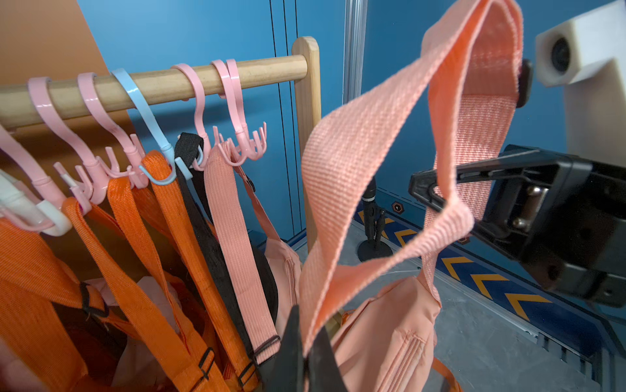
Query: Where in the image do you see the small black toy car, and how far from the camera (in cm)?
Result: I can't find the small black toy car in this picture.
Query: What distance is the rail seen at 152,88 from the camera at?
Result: approximately 20.8 centimeters
